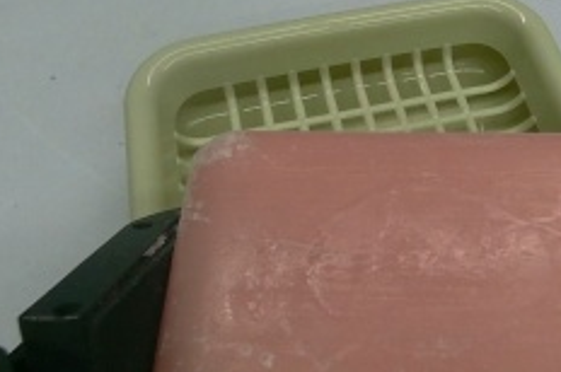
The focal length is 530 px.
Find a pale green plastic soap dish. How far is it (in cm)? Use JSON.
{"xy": [446, 64], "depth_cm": 16.5}
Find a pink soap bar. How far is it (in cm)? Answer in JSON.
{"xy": [426, 322], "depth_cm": 6.6}
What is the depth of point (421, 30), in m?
0.157
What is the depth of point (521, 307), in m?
0.067
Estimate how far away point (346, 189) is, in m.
0.075
